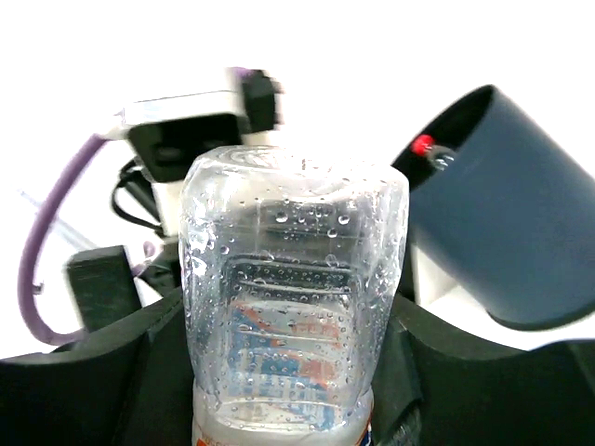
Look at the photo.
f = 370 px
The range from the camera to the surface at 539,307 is 45.4 centimetres.
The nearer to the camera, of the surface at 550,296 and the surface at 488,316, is the surface at 550,296.
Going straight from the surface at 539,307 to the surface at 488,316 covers 12.5 centimetres.
